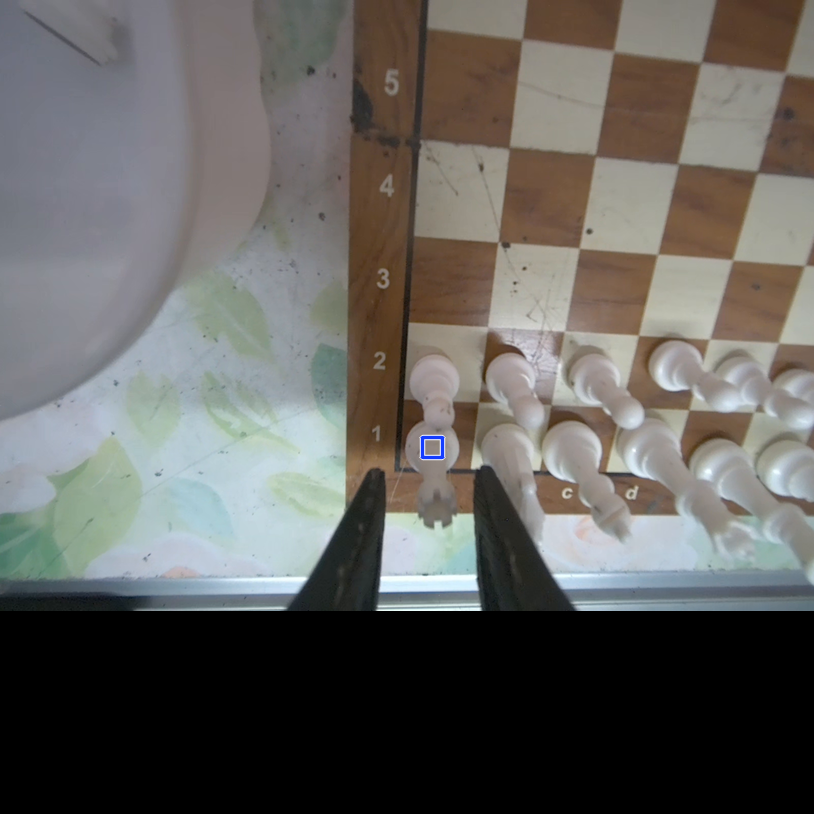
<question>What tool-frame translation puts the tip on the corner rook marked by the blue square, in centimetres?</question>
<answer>0.1 cm right / 0.1 cm up / 1.4 cm forward.</answer>
